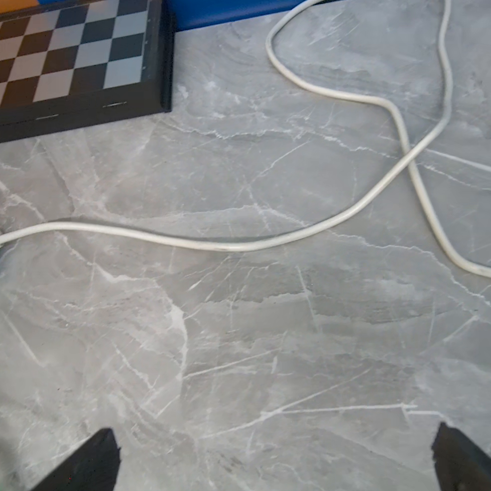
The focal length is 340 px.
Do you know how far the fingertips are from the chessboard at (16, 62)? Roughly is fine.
18in.
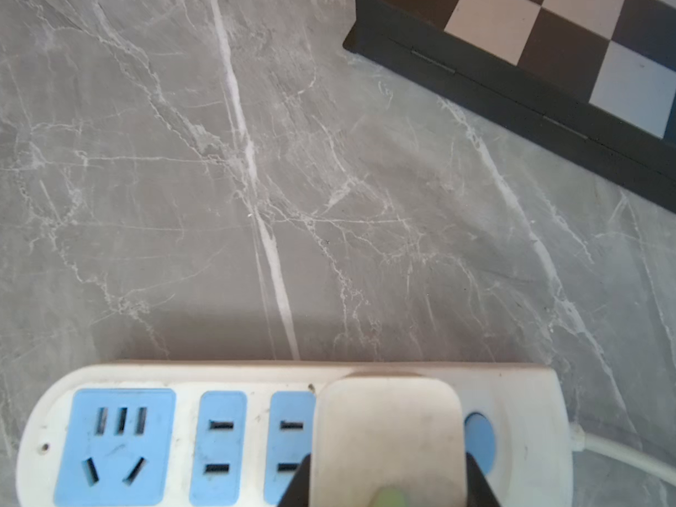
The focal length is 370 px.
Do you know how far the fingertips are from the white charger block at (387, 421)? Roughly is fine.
1in.
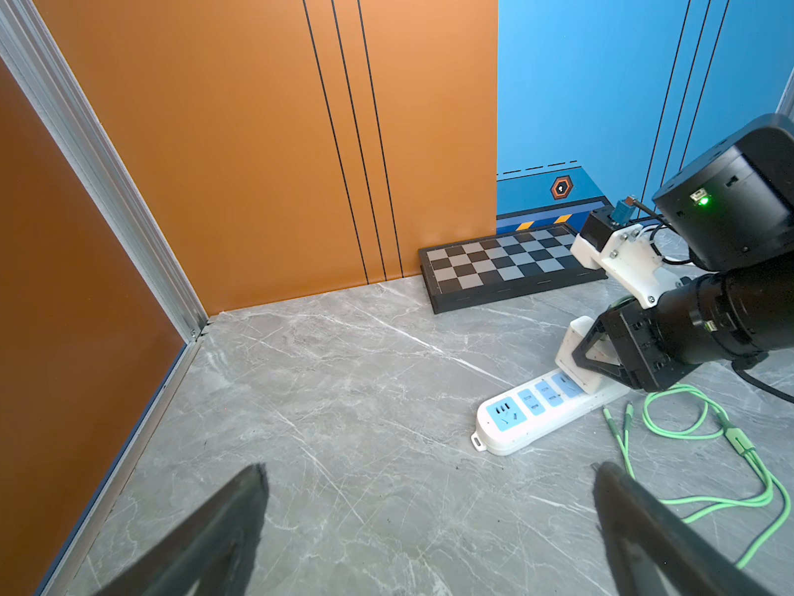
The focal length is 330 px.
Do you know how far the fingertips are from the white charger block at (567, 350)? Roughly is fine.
12in.
